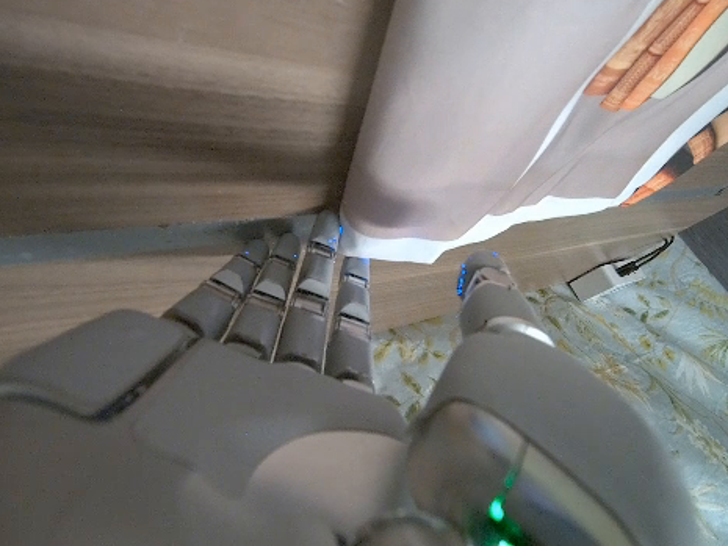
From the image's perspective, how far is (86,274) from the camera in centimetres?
15.4

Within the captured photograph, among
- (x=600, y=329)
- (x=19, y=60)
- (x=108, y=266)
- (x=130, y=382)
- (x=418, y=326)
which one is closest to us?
(x=130, y=382)

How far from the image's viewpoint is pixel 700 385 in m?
0.745

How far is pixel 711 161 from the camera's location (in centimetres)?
40.1

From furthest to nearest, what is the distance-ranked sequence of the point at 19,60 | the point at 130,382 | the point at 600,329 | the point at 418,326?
the point at 600,329 > the point at 418,326 > the point at 19,60 > the point at 130,382

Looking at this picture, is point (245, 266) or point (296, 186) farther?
point (296, 186)

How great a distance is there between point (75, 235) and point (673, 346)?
101.5cm

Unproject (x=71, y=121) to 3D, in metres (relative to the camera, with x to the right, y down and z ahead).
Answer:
(-0.088, -0.042, 0.097)

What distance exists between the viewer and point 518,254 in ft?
1.383

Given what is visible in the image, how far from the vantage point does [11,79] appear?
0.083 metres

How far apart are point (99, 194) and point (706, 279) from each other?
115.4 cm

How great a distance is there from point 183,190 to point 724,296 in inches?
44.47

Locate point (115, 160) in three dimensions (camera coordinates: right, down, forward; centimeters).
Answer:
(-8.6, -3.6, 11.3)

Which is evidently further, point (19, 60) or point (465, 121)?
point (465, 121)

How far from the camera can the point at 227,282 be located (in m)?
0.113

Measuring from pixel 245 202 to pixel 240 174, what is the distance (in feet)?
0.057

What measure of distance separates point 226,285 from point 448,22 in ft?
0.331

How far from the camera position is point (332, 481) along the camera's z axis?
55 millimetres

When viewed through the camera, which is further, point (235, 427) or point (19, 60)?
point (19, 60)

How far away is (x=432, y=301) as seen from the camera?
0.463 meters

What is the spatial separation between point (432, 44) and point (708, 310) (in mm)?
1037

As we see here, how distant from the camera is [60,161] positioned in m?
0.105

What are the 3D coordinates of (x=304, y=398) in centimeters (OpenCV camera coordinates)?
(-1.2, 2.3, 6.7)
